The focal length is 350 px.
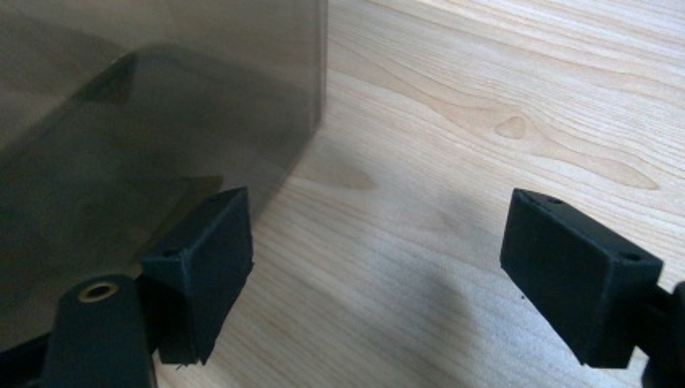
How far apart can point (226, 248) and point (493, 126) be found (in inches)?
5.01

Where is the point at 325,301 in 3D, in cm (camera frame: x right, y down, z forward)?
(-0.6, 3.7, 12.0)

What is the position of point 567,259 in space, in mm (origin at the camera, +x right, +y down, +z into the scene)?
(48, 14, 74)

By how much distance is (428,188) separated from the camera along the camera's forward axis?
5.56 inches

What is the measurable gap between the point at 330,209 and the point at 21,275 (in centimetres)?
10.3

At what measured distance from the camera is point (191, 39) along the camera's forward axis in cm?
19.7

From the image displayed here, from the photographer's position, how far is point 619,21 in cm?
18.9

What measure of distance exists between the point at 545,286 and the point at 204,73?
0.178 metres

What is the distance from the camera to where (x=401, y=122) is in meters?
0.160

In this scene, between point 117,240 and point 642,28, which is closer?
point 117,240

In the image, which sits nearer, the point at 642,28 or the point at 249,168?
the point at 249,168

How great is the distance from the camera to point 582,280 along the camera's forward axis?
7.1 centimetres

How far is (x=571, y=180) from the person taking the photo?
140 mm

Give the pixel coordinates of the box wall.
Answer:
[146, 104]

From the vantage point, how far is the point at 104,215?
0.462 feet

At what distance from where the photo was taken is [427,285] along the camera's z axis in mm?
121

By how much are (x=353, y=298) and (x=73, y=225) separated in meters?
0.114
